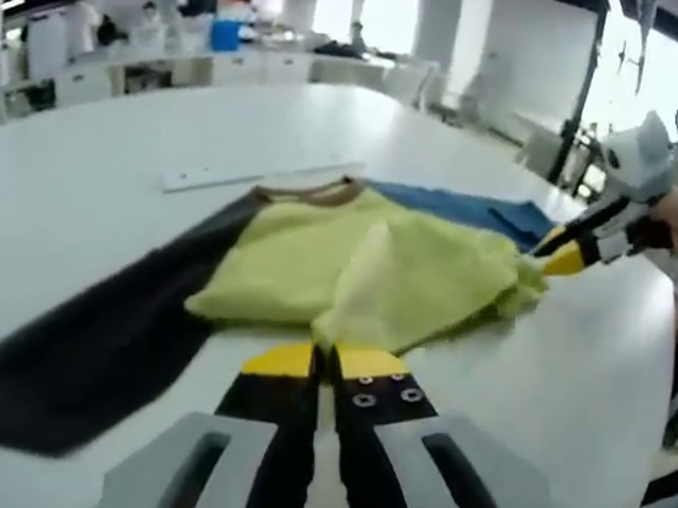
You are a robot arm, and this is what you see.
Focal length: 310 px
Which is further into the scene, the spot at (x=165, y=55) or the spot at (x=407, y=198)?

The spot at (x=165, y=55)

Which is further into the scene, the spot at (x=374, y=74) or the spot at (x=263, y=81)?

The spot at (x=374, y=74)

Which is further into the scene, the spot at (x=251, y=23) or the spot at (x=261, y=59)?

The spot at (x=251, y=23)

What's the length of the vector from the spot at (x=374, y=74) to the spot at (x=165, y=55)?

1.81 metres

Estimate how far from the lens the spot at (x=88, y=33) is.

2.06 metres

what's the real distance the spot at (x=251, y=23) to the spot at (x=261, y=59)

3.86 metres

